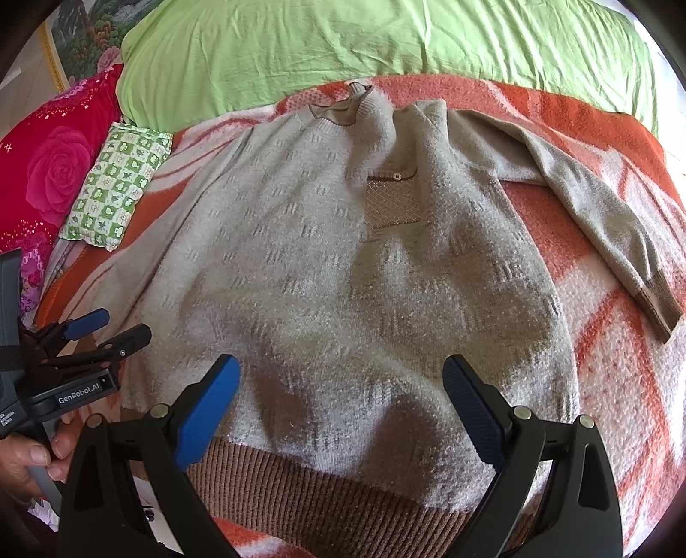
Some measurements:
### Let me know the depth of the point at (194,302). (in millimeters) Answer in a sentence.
The camera sees the point at (194,302) at a depth of 247 millimeters.

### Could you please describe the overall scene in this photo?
A knitted long-sleeved sweater is spread out on a patterned blanket, with pillows and other fabrics around the far edge. Black gripper jaws reach in from the bottom, and a hand is holding another black gripper device at the left.

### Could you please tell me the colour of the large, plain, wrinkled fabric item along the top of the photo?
It is light green.

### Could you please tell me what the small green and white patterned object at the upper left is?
It appears to be a small pillow or cushion.

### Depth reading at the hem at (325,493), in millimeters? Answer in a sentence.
The camera sees the hem at (325,493) at a depth of 130 millimeters.

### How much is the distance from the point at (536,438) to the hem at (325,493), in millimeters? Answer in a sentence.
Between the point at (536,438) and the hem at (325,493), the distance is 137 millimeters.

